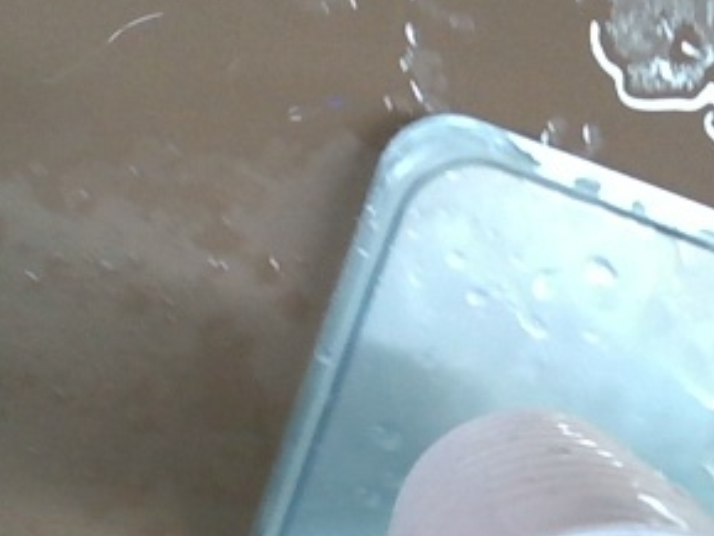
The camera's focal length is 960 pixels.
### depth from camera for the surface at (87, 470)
Around 29.8 cm

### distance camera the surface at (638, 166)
Around 28.0 cm

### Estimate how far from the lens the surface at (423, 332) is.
Around 25.0 cm

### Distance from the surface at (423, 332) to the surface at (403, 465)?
Around 3.8 cm

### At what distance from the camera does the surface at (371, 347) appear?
Around 25.1 cm

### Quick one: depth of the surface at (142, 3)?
Around 27.3 cm

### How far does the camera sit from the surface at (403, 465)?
Around 25.6 cm

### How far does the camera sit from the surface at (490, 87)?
Around 27.6 cm

